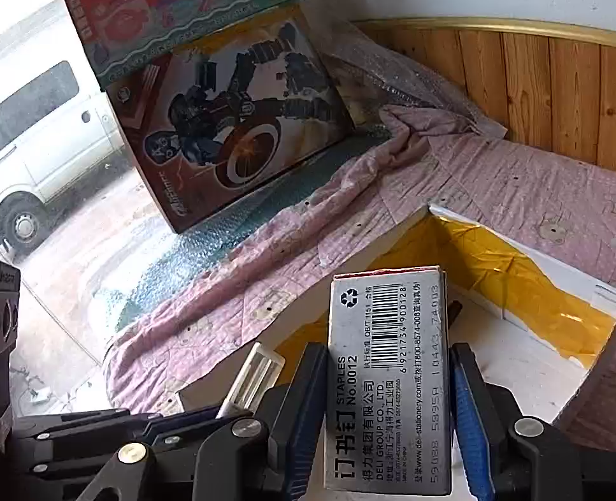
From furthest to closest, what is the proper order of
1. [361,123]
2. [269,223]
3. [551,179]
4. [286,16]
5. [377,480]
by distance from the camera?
1. [361,123]
2. [286,16]
3. [269,223]
4. [551,179]
5. [377,480]

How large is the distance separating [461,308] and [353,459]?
1.117 feet

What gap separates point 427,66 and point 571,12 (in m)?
0.34

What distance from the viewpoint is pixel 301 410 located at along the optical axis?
0.09 m

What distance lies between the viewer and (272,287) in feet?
1.81

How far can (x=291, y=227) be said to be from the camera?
0.60 meters

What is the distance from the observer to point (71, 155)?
395.2 cm

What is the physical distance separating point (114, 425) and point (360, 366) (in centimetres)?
14.4

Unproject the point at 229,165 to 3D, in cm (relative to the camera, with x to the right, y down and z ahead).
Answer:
(-16.0, -16.5, 75.3)

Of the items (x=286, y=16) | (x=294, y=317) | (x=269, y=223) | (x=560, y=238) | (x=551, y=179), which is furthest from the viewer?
(x=286, y=16)

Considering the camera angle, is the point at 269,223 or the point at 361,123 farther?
the point at 361,123

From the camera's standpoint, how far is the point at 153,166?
70.1 cm

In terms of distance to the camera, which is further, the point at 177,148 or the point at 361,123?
the point at 361,123

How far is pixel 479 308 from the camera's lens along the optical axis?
0.40 meters

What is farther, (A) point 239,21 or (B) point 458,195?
(A) point 239,21

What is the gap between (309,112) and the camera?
0.79 m

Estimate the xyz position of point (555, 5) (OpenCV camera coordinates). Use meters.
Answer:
(0.352, -0.380, 0.418)

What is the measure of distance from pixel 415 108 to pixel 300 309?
0.55m

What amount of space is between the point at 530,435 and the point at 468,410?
0.83 inches

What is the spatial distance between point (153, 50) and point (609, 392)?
0.88 m

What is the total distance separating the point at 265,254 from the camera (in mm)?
582

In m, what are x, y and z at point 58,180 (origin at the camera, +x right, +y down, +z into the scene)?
(-2.901, -0.774, 3.781)

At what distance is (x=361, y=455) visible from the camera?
99 mm
